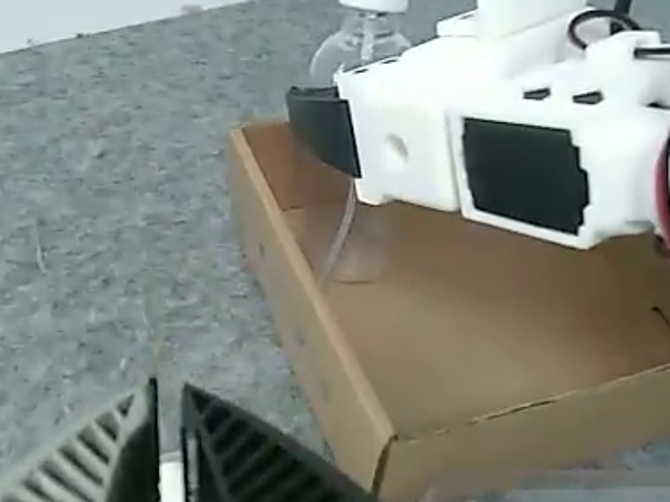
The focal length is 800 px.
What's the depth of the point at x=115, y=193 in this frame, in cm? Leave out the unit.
36.6
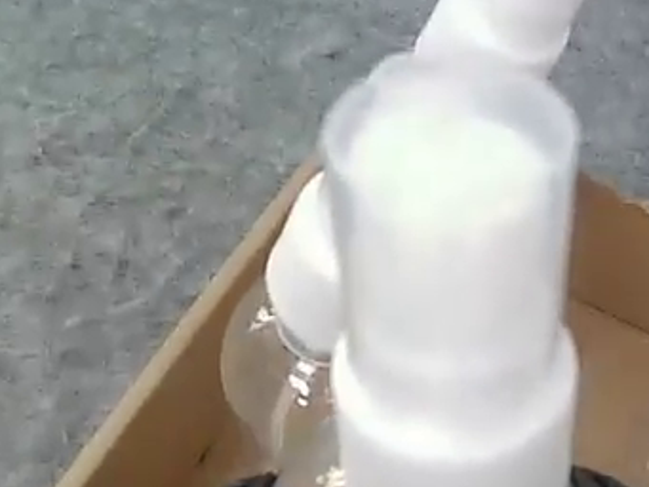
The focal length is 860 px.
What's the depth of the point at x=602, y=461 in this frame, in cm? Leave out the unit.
27.4
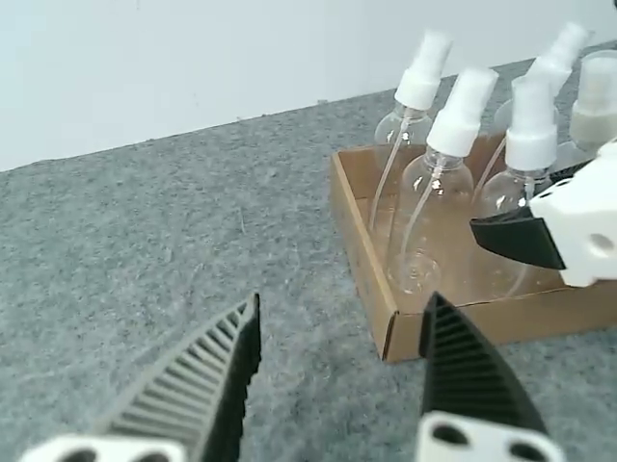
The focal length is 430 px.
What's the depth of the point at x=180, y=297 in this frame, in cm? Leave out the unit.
35.2
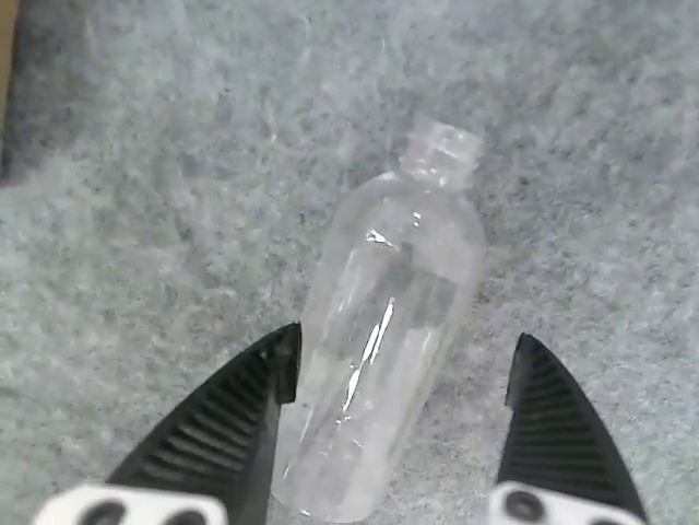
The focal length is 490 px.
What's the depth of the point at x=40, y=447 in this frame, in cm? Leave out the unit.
17.1
